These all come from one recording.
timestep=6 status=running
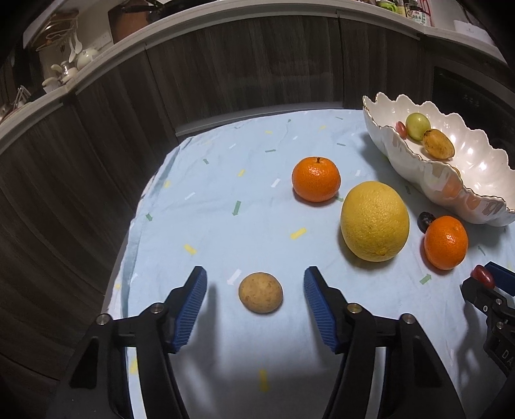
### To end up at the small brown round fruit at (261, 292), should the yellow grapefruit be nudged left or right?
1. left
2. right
1. left

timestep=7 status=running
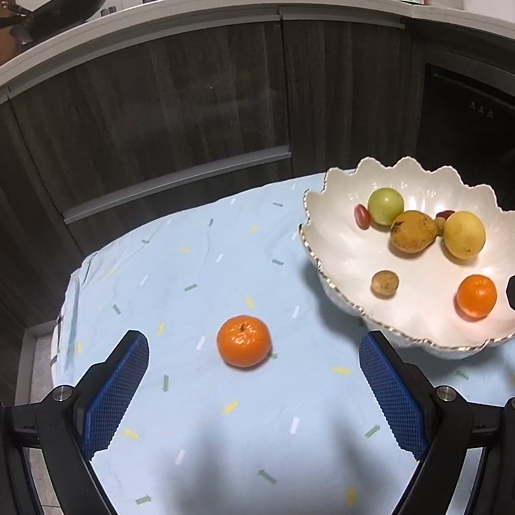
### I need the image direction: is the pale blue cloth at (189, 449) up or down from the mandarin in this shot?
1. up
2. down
2. down

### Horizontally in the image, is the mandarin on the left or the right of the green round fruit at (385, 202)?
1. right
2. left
2. left

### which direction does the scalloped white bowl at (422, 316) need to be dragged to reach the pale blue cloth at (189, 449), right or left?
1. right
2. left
2. left

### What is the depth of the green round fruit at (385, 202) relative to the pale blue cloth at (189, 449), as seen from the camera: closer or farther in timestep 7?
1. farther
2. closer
1. farther

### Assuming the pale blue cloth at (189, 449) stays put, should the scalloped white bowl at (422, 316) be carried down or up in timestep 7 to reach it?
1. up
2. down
2. down

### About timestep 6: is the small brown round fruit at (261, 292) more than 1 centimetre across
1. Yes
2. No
1. Yes

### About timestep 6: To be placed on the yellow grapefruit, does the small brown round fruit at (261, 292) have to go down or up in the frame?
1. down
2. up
2. up

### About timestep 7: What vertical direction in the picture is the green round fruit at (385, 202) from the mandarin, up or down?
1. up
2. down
1. up

